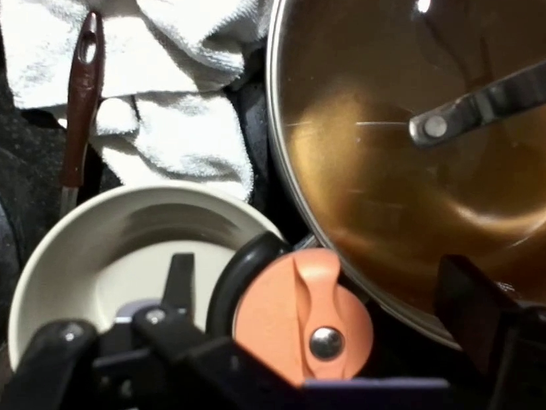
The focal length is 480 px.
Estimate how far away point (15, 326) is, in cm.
23.3
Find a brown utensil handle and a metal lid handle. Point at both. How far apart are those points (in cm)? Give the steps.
Brown utensil handle: at (85, 99), depth ~ 27.5 cm
Metal lid handle: at (535, 86), depth ~ 16.7 cm
Offset across the image ~ 18.7 cm
Depth offset = 27.5 - 16.7 = 10.8 cm
Straight-line distance = sqrt(offset across the image**2 + depth offset**2) = sqrt(18.7**2 + 10.8**2) = 21.6 cm
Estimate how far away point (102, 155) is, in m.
0.307
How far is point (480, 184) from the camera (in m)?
0.293
